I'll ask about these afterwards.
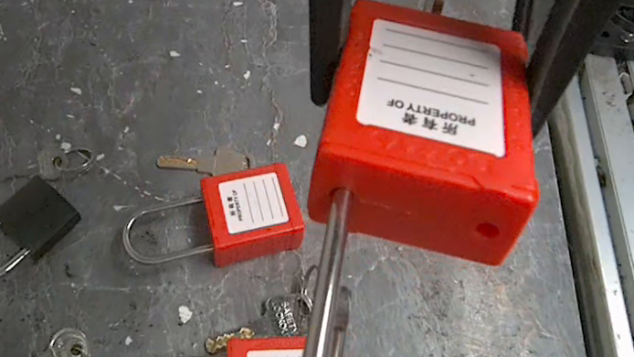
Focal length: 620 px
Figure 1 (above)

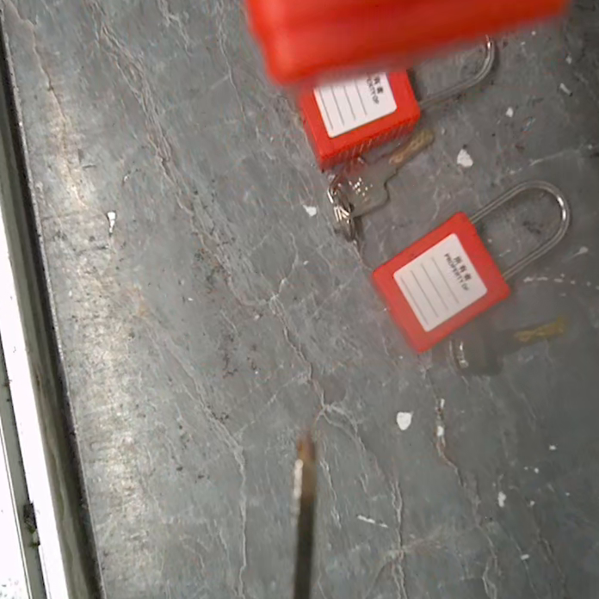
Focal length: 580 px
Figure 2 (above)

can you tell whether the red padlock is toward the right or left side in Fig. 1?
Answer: Right
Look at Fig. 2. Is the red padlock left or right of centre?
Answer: Right
